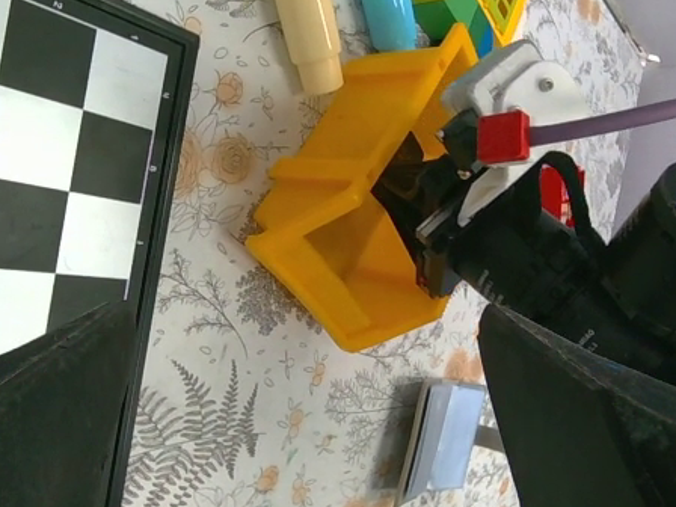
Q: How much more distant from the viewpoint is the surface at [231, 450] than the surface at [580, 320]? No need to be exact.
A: ~9 cm
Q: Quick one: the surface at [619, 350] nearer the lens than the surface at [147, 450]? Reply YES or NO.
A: YES
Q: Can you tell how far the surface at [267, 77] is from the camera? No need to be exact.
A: ~35 cm
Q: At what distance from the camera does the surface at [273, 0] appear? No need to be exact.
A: ~34 cm
